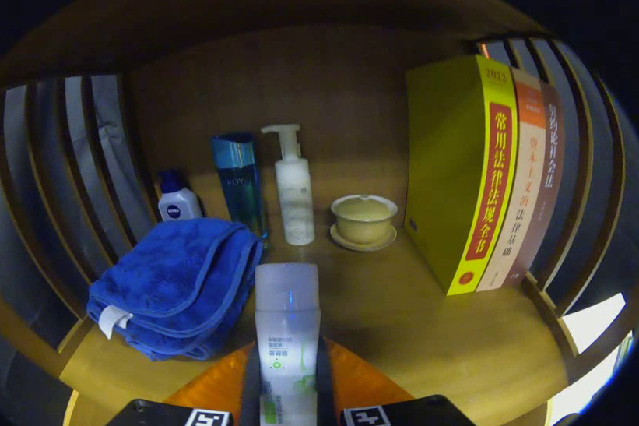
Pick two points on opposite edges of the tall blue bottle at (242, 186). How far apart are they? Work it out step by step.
True span ≈ 4.7 cm
Opposite edges: (222, 190), (259, 184)
Span in the image = √((259 − 222)² + (190 − 184)²) = 37 px
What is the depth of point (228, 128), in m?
0.310
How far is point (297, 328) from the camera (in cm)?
11.6
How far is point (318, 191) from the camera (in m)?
0.356
